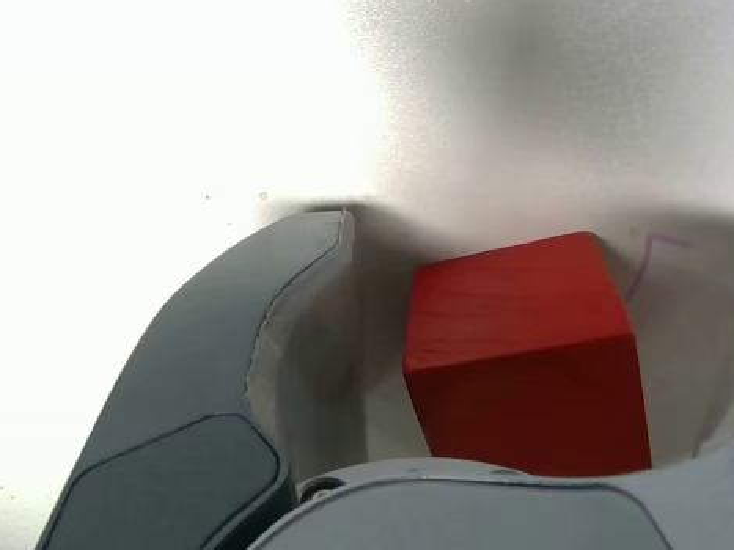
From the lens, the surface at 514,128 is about 12.5 cm away.
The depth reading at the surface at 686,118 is 12.1 cm.
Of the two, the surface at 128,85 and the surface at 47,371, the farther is the surface at 47,371.
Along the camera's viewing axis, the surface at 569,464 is 11.7 cm out.
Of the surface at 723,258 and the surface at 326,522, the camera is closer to the surface at 326,522.
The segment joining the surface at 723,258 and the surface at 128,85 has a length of 13.3 cm.
